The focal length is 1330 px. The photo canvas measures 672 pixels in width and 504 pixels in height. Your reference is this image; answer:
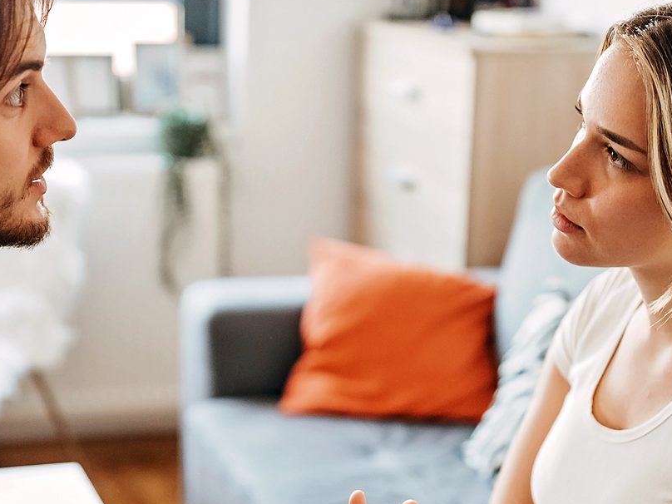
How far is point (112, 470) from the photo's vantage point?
11.3ft

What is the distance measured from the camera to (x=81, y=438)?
12.0 ft

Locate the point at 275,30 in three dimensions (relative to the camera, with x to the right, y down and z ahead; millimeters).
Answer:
(-161, -590, 3561)

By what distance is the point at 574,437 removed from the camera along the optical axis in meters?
1.31

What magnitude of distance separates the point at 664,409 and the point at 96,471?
2.44 m

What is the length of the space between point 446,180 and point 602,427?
1844 millimetres

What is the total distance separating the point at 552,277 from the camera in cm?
247

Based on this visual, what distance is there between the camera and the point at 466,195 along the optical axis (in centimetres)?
299

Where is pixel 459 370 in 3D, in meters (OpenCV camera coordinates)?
(0.25, 0.24, 2.64)

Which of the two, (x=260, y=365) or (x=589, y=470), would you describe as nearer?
(x=589, y=470)

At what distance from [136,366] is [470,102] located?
4.04 ft

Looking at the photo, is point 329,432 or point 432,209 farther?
point 432,209

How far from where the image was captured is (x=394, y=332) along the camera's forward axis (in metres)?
2.64

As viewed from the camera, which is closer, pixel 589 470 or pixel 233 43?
pixel 589 470

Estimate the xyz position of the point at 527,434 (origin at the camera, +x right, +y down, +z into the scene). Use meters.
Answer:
(0.21, 0.20, 1.46)

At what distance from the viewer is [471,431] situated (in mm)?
2585

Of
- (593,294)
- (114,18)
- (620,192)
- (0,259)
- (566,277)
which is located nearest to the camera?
(620,192)

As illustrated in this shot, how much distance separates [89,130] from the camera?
3.55m

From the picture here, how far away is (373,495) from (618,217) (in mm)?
1120

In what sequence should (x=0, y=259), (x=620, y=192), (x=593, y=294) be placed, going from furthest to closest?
(x=0, y=259) → (x=593, y=294) → (x=620, y=192)

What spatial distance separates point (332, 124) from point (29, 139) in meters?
2.60

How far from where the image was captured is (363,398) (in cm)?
263

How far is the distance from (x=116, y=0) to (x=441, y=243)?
115cm
